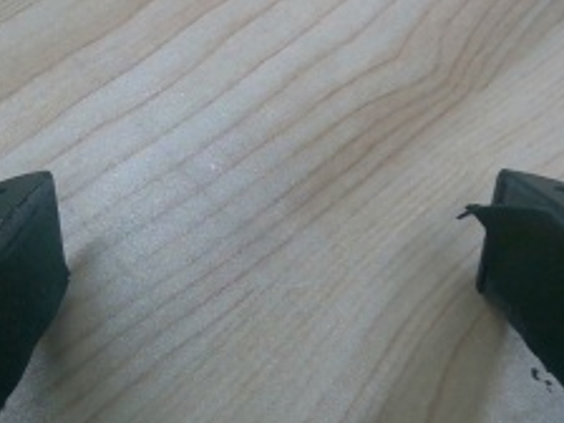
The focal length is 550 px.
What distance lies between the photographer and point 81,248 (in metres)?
0.105

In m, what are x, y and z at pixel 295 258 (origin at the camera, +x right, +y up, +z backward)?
(0.002, -0.009, -0.108)

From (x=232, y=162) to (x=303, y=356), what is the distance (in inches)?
1.66

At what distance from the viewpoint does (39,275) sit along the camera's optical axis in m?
0.081

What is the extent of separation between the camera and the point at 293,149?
4.63 inches

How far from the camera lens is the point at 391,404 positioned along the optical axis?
98 mm

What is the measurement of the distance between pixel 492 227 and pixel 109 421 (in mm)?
72

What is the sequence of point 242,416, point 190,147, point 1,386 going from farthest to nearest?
1. point 190,147
2. point 242,416
3. point 1,386

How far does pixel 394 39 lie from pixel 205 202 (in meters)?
0.061

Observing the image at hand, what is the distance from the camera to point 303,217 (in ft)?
0.365

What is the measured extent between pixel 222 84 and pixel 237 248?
39mm

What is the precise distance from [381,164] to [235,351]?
5.0 cm

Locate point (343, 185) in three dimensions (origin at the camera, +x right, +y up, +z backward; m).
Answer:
(0.012, 0.005, -0.115)

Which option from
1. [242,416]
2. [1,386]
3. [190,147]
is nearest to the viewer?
[1,386]

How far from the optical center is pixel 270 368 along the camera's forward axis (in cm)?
9.9

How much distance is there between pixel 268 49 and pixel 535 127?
6.2cm

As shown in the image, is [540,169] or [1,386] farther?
[540,169]

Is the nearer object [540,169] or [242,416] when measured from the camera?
[242,416]

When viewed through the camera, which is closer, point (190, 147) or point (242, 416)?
point (242, 416)

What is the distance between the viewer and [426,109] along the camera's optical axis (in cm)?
12.5

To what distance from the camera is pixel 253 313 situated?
103 mm

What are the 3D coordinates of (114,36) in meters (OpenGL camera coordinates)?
(-0.040, 0.041, -0.126)

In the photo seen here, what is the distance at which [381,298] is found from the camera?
0.106 m
